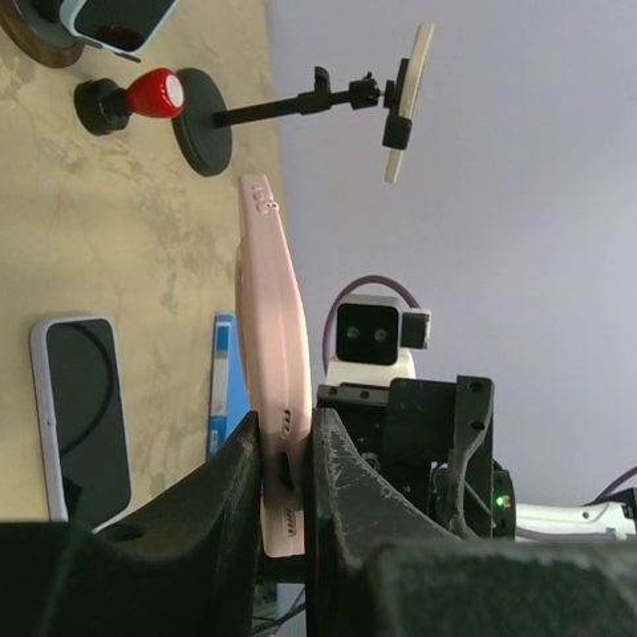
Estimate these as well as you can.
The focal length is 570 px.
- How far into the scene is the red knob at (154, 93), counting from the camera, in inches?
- 16.4 in
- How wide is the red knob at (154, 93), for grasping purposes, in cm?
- 4.2 cm
